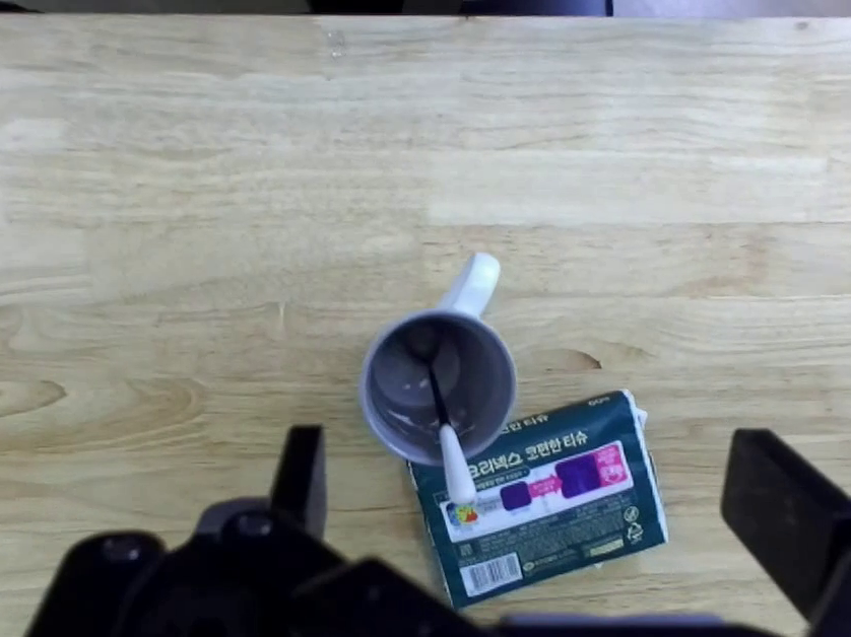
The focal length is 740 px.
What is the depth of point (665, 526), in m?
0.520
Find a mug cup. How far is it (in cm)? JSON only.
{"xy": [495, 391], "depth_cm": 42.0}
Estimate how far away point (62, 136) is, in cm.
48.9
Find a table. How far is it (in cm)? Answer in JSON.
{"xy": [143, 254], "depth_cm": 50.0}
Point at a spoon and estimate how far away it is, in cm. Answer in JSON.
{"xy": [454, 457], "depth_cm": 38.2}
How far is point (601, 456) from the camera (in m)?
0.502
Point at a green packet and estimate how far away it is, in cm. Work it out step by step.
Position in the image: (547, 507)
Edges: (429, 532), (651, 462)
Size in pixels = sqrt((651 - 429)^2 + (532 - 462)^2) = 233 px
Real size ≈ 15.8 cm
Distance from the camera = focal length * real size / size in pixels = 740 * 15.8 / 233 = 50.2 cm
